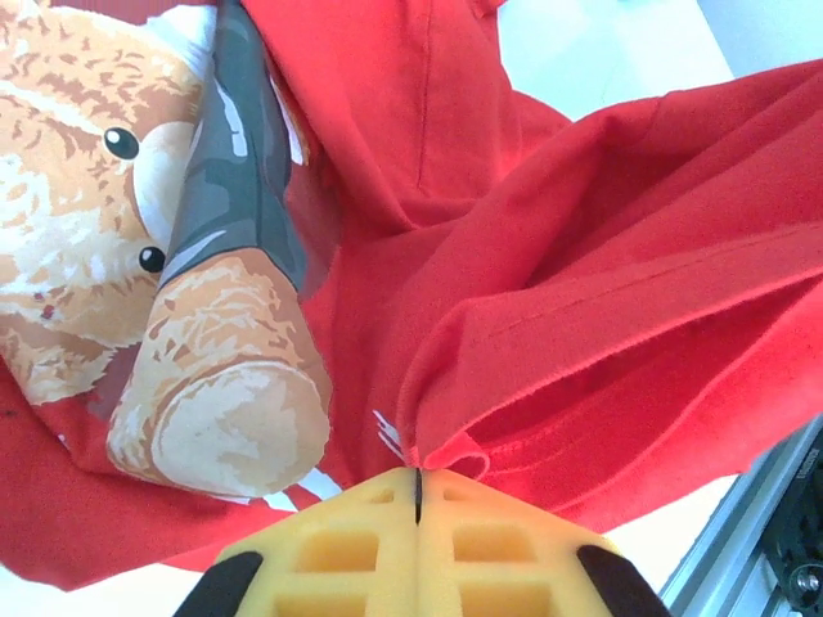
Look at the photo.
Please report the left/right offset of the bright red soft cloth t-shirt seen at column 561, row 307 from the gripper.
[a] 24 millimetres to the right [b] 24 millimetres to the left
a
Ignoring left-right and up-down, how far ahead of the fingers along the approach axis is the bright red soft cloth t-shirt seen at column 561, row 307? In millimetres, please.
10 millimetres.
